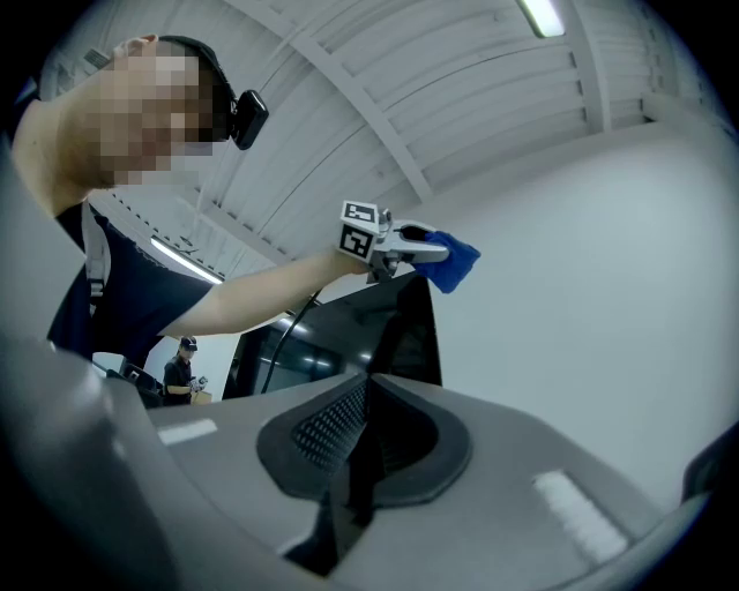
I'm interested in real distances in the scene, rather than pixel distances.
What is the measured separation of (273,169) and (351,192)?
28.82 inches

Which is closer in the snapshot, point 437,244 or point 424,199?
point 437,244

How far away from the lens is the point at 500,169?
3.020 feet

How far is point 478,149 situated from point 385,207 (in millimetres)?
923

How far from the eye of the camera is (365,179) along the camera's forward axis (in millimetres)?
1318

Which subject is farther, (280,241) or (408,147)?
(280,241)

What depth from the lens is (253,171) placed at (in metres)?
1.219

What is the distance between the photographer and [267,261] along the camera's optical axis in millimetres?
1960

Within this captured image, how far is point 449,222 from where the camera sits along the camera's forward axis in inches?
39.71

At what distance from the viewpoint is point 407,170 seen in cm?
106.3

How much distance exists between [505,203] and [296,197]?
1666 mm

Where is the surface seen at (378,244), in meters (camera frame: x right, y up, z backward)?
(0.012, 0.080, -0.288)

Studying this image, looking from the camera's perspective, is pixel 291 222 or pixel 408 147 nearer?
pixel 408 147

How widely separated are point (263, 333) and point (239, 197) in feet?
5.181

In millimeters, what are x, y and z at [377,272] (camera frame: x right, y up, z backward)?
(11, 36, -334)

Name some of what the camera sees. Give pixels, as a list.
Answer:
- person (179, 371)

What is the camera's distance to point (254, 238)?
183.3 centimetres

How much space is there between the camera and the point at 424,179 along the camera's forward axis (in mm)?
1105
